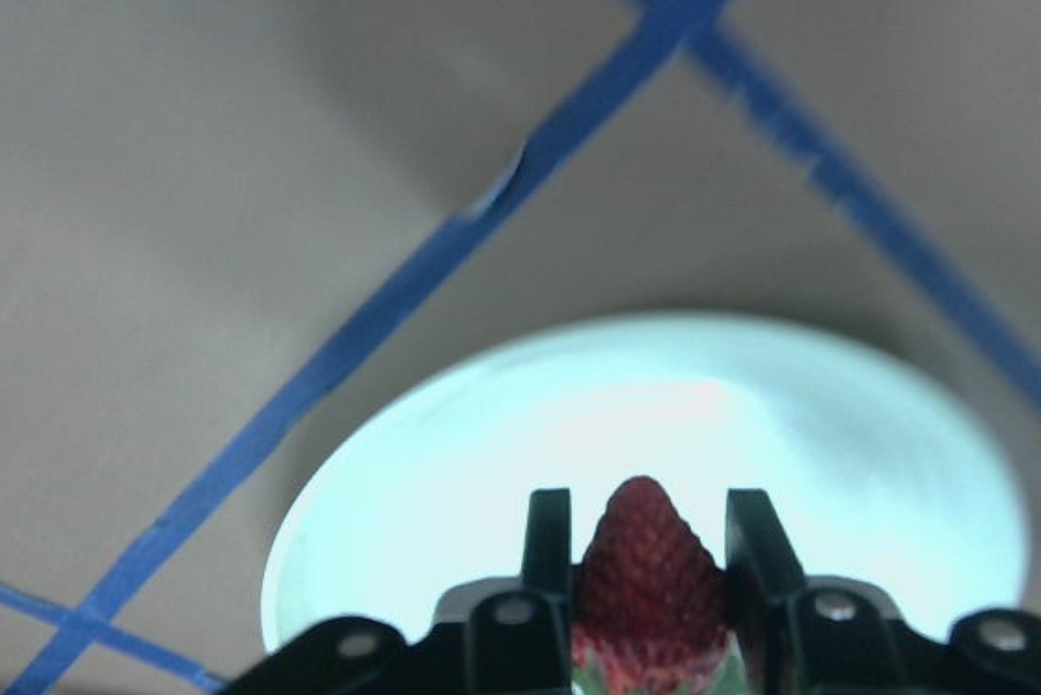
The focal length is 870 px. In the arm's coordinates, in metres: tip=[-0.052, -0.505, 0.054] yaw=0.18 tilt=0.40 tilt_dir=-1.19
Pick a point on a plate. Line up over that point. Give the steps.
Plate: pixel (887, 481)
Spot straight below the gripper: (652, 537)
Gap right in the image ~ 0.068 m
Gap up in the image ~ -0.040 m, ignoring height (the point only appears above the landing spot because of the viewpoint)
Image right, in the arm's axes = (cos(yaw), sin(yaw)) = (cos(0.18), sin(0.18)) = (0.984, 0.179)
Image up, in the arm's axes = (-sin(yaw), cos(yaw)) = (-0.179, 0.984)
Move = gap right * image right + gap up * image up = 0.068 * (0.984, 0.179) + (-0.040) * (-0.179, 0.984) = (0.074, -0.027) m
New position = tip + move = (-0.052, -0.505) + (0.074, -0.027) = (0.022, -0.532) m
Length of the move = sqrt(0.074**2 + (-0.027)**2) = 0.079 m
Lined up before moving (within 0.02 m)? 0.079 >= 0.02, so no
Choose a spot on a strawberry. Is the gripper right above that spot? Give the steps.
Strawberry: pixel (652, 640)
Spot straight below the gripper: (652, 537)
Gap right in the image ~ -0.004 m
Gap up in the image ~ 0.003 m
Image right, in the arm's axes = (cos(yaw), sin(yaw)) = (cos(0.18), sin(0.18)) = (0.984, 0.179)
Image up, in the arm's axes = (-sin(yaw), cos(yaw)) = (-0.179, 0.984)
Move = gap right * image right + gap up * image up = -0.004 * (0.984, 0.179) + 0.003 * (-0.179, 0.984) = (-0.004, 0.002) m
New position = tip + move = (-0.052, -0.505) + (-0.004, 0.002) = (-0.056, -0.503) m
Length of the move = sqrt((-0.004)**2 + 0.002**2) = 0.004 m
Lined up (within 0.02 m)? 0.004 < 0.02, so yes
